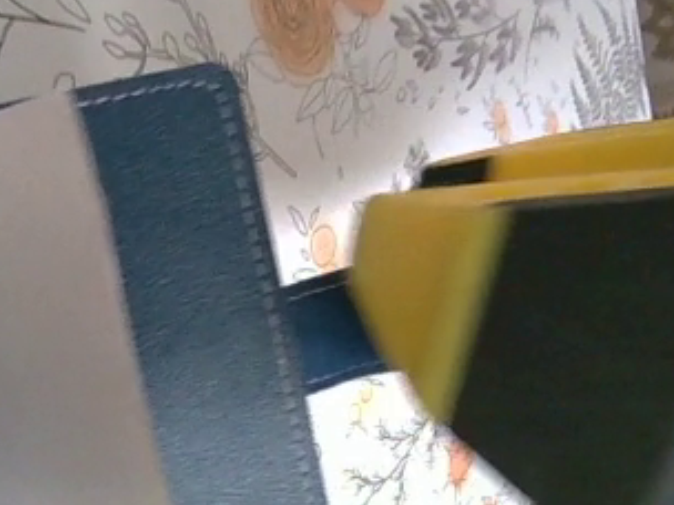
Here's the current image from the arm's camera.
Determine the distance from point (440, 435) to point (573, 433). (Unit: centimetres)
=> 17.2 centimetres
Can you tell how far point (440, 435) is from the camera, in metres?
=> 0.295 metres
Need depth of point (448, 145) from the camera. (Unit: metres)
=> 0.317 metres
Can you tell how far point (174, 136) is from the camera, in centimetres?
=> 13.5 centimetres
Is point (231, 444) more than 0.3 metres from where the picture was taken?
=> No
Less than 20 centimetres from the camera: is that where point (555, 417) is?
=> Yes
